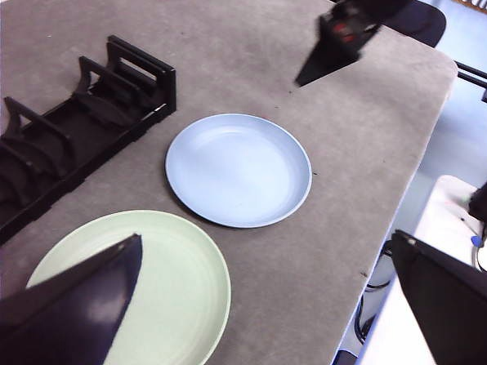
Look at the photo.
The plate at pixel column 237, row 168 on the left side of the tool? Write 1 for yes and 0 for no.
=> 1
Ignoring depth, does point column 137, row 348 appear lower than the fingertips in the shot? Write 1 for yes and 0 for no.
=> 1.
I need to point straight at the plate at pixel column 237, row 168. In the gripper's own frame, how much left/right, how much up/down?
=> In the gripper's own frame, pointing the fingers straight at the plate at pixel column 237, row 168 calls for a shift of 4.4 cm left and 11.4 cm down.
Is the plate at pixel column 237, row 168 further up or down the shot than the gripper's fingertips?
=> In the shot, the plate at pixel column 237, row 168 appears further up.
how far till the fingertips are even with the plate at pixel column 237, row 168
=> In the gripper's forward direction, the gap from the tips to the plate at pixel column 237, row 168 measures 38.7 cm.
